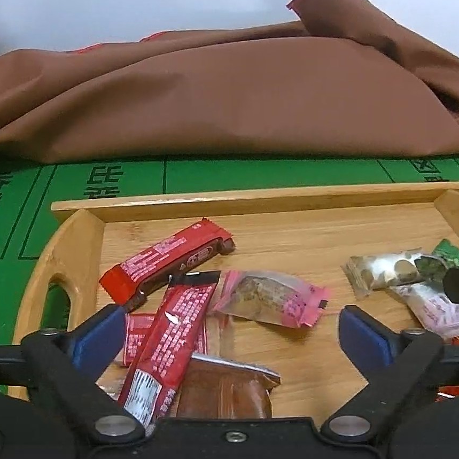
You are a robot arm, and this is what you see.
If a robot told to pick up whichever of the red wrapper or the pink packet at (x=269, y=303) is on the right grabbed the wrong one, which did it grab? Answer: The red wrapper
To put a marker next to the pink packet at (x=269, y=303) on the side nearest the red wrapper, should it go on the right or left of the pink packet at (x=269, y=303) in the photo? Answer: Left
